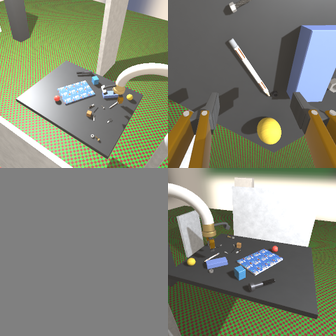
closest to cam between the spot at [321, 49] and the ball at [269, 131]? Answer in JSON.
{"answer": "spot at [321, 49]"}
Next: depth of the nut at [335, 87] minus depth of the pencil at [248, 65]. Give it in cm. Answer in JSON.
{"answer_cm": 4.9}
Say the depth of the block at [316, 60]. Give it in cm. Answer in JSON.
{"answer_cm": 16.3}
the depth at the bolt at [239, 3]? Give it in cm. Answer in JSON.
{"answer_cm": 12.6}
The pencil at [248, 65] and the bolt at [239, 3]: distance? Give it in cm. Answer in JSON.
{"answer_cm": 8.1}
